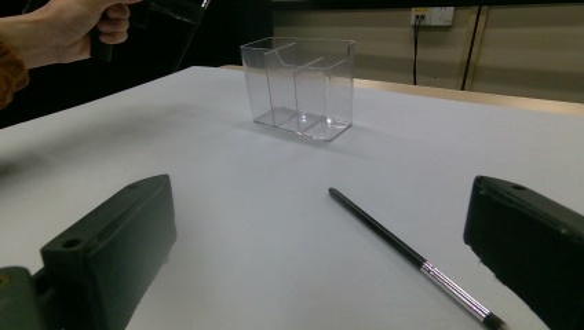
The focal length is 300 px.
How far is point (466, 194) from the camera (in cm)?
24.9
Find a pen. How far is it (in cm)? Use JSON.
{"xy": [484, 314], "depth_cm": 16.3}
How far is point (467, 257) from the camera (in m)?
0.197
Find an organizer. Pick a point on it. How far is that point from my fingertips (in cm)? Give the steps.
Where the fingertips would meet: at (315, 181), depth: about 11.2 cm
Organizer: at (299, 69), depth: about 31.9 cm
Ahead = object depth - fingertip depth = 31.9 - 11.2 = 20.7 cm
Right of the fingertips: about 0.0 cm
Down from the fingertips: about -10.8 cm
Straight-line distance = sqrt(ahead^2 + right^2 + down^2) = sqrt(20.7^2 + 0.0^2 + (-10.8)^2) = 23.3 cm
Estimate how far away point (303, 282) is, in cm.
19.4
